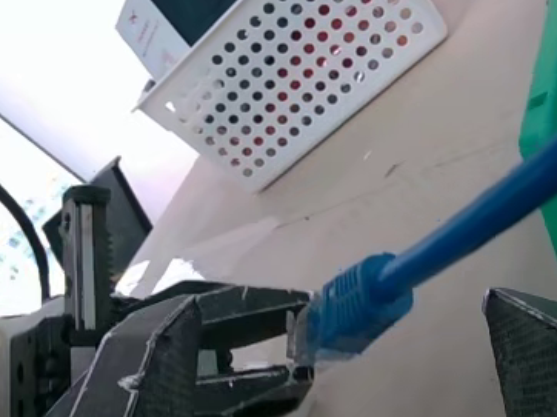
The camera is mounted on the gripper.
1. Is it more than 90 cm from the camera to point (210,131)?
(A) No
(B) Yes
(A) No
2. Is point (450,136) nearer the camera than point (290,214) is?
(A) No
(B) Yes
(B) Yes
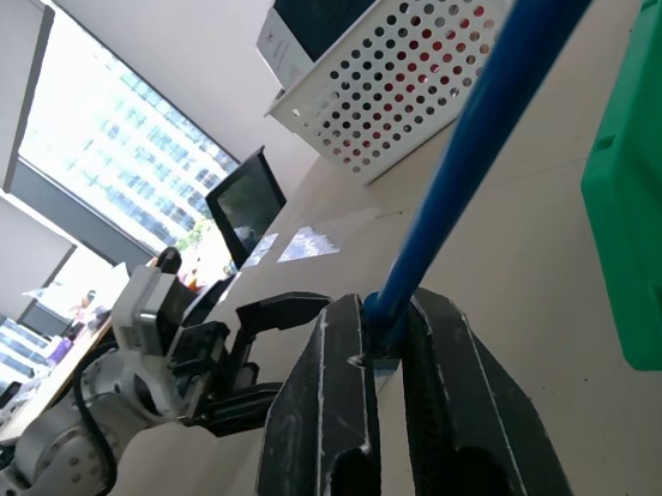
3. Is it more than 4 cm from the camera to point (348,400)?
(A) Yes
(B) No
(A) Yes
4. Is point (222,466) nearer the camera than point (351,151) is?
(A) Yes
(B) No
(A) Yes
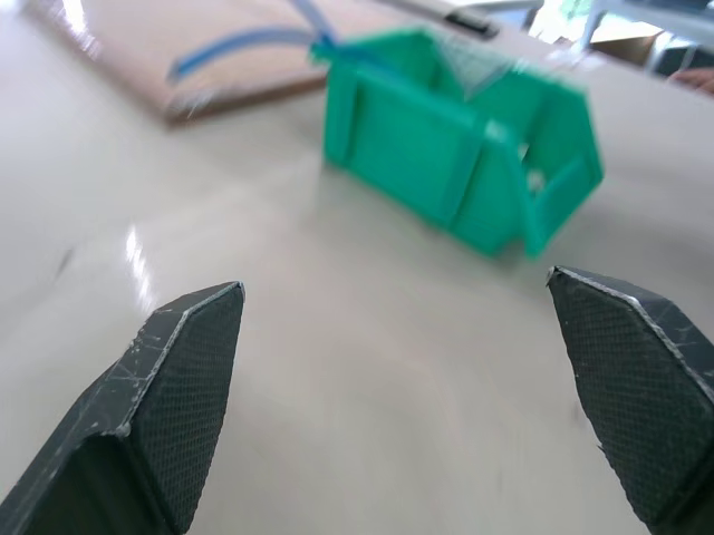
5. Is it more than 50 cm from the camera to point (435,57)?
(A) Yes
(B) No
(B) No
6. Is point (640,307) nearer the camera than point (379,193) is?
(A) No
(B) Yes
(B) Yes
